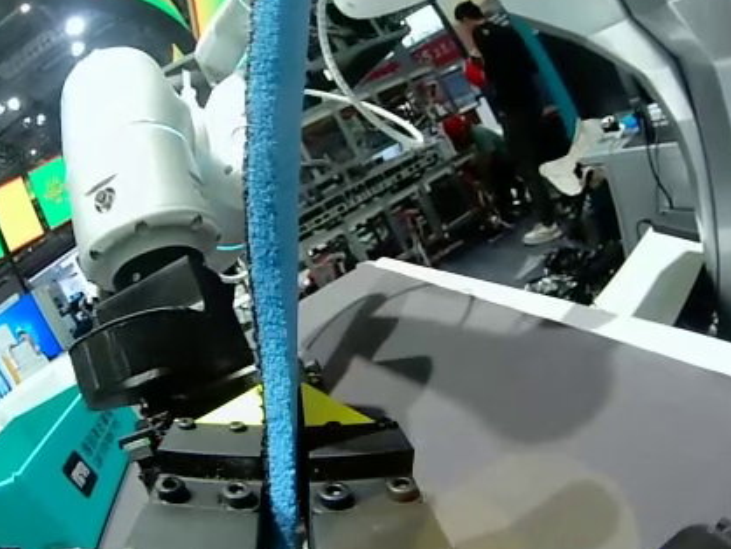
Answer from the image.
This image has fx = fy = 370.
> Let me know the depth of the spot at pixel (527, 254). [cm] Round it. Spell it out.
Two hundred twenty-four centimetres
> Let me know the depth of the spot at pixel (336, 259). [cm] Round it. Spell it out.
Two hundred forty-five centimetres
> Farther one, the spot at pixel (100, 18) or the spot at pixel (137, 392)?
The spot at pixel (100, 18)
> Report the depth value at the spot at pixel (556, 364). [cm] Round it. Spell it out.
Thirty-three centimetres
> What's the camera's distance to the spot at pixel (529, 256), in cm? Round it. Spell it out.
Two hundred twenty-two centimetres
